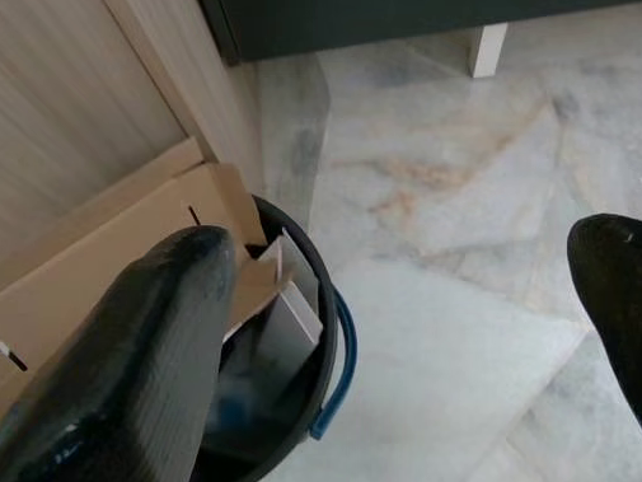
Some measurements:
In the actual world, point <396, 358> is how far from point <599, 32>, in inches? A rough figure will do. 25 in.
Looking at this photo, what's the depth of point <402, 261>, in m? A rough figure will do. 0.74 m.
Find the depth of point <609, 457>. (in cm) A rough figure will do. 64 cm.
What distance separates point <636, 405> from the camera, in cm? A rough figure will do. 8 cm.
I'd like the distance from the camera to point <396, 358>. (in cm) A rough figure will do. 70 cm.
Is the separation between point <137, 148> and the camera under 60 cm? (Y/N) Y.
